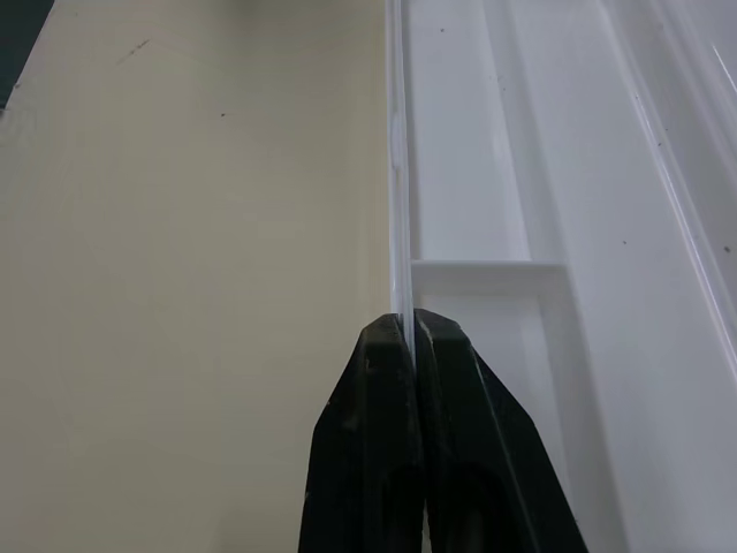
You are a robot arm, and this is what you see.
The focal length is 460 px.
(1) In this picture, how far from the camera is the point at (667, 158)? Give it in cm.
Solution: Around 12.6 centimetres.
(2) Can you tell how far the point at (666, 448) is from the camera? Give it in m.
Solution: It's roughly 0.099 metres from the lens.
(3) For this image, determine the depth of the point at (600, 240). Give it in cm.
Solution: It's 11.9 centimetres away.
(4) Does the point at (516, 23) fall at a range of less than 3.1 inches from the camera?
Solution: No.
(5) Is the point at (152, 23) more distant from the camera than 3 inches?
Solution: Yes.
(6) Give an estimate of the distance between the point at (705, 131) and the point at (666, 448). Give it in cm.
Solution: Somewhere around 8.5 centimetres.
